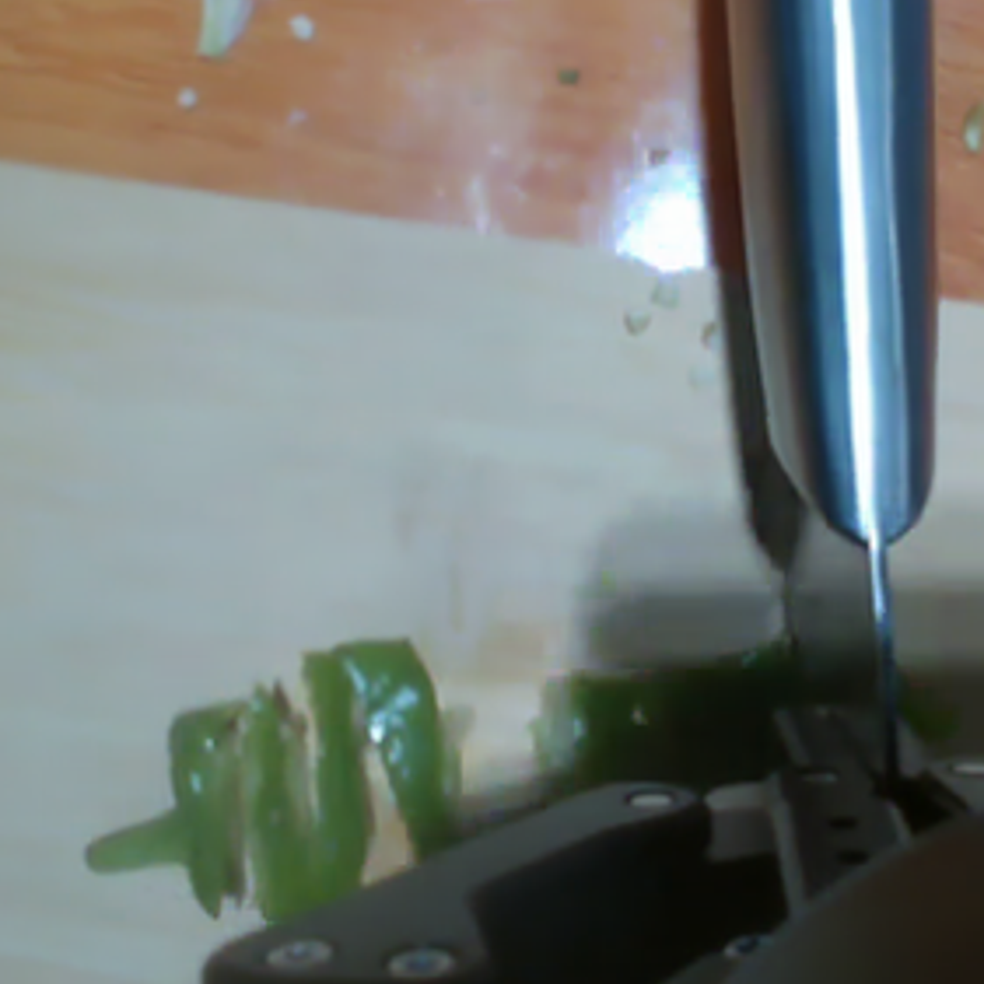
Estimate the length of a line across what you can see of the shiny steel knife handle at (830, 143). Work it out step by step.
Actual size ~ 2.1 cm
Edge pixels: (740, 149), (929, 137)
Size in pixels = sqrt((929 - 740)**2 + (149 - 137)**2) = 189 px
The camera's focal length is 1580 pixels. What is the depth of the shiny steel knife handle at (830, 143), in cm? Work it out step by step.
Depth = focal length * actual size / size in pixels = 1580 * 2.1 / 189 = 17.6 cm
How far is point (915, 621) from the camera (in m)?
0.26
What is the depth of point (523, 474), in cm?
25.9
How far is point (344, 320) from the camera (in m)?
0.26
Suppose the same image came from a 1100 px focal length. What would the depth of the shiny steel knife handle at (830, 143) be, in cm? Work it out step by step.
Depth = focal length * actual size / size in pixels = 1100 * 2.1 / 189 = 12.2 cm
